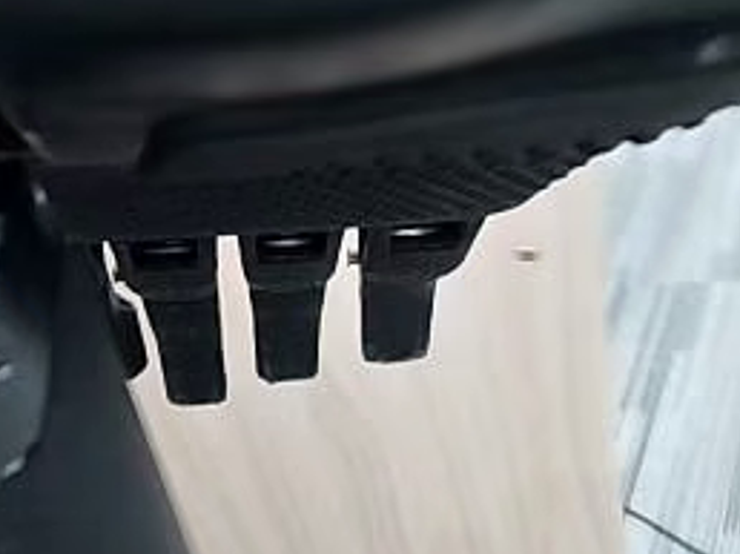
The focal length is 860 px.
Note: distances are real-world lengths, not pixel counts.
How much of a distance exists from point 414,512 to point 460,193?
46.6 centimetres

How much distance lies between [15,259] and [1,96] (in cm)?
1.3

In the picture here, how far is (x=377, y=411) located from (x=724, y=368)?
82.8cm

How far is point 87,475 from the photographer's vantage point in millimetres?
68

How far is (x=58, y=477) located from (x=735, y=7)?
0.055 meters

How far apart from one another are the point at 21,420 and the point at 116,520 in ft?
0.048

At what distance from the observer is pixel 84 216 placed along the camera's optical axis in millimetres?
67

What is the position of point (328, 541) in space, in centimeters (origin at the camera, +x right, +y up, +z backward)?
(-2.4, -16.5, -53.4)

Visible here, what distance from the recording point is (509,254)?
433 millimetres

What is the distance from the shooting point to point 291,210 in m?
0.073

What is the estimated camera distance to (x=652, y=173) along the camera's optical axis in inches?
65.45

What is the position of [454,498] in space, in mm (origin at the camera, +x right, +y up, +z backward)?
(49, -128, -509)

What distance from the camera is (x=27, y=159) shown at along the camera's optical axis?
0.061 meters

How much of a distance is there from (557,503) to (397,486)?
0.088 metres

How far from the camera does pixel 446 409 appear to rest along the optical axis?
47.7 cm

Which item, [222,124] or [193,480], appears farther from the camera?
[193,480]

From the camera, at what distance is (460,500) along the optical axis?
0.510m

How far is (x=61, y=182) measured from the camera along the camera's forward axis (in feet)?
0.205

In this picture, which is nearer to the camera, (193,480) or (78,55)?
(78,55)

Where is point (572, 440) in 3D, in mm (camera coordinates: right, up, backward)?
(105, -88, -485)
